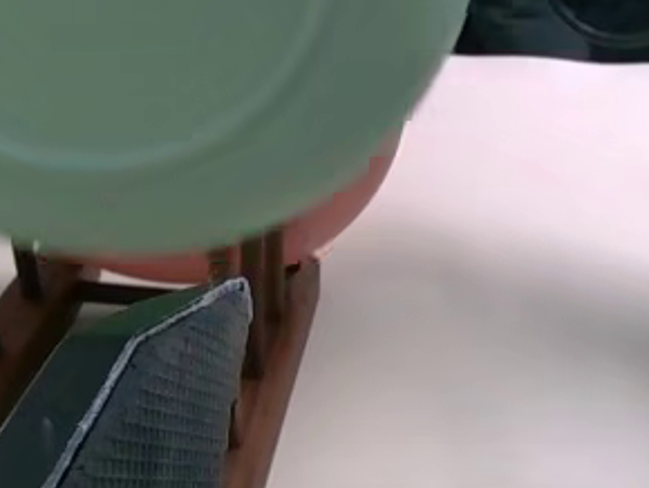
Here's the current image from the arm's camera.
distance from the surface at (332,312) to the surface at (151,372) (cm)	32.2
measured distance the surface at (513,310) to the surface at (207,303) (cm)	32.8
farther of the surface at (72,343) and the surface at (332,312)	surface at (332,312)
